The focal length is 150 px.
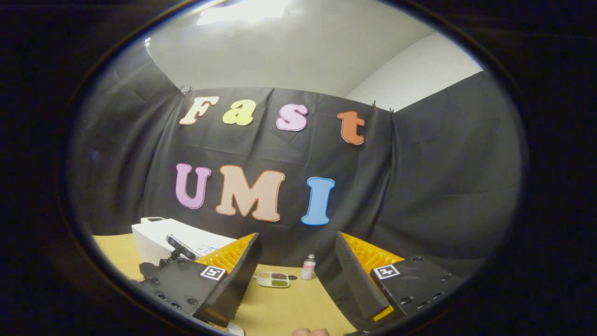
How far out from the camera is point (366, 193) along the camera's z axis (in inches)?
33.56

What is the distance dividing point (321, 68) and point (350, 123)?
4.402 feet

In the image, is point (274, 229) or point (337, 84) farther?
point (337, 84)

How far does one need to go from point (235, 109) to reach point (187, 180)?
0.602 m

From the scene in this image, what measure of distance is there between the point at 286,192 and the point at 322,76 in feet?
6.268

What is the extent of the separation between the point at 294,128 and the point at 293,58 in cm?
144.7

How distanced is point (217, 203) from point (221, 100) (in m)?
0.795

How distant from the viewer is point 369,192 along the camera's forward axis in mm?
864

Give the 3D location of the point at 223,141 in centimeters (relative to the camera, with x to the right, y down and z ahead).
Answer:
(-47.1, -21.1, 81.9)

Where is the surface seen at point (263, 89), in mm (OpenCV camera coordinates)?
(-270, -679, 925)

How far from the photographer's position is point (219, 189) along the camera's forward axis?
76.8 cm

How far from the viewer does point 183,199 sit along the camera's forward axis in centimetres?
69.9

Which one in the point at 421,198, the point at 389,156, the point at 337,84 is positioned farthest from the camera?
the point at 337,84

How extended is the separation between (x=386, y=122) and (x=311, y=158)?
2.297 ft

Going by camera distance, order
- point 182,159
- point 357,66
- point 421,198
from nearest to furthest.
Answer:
point 421,198, point 182,159, point 357,66

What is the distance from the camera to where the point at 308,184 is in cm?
84.4

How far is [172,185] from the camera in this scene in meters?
0.682

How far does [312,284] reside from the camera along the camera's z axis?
1.842ft

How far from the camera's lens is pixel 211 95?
33.30 inches

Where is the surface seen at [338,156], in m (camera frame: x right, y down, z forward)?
(0.236, -0.103, 0.897)

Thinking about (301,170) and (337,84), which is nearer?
(301,170)

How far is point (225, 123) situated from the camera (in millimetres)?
836

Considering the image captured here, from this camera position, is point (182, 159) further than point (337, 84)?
No
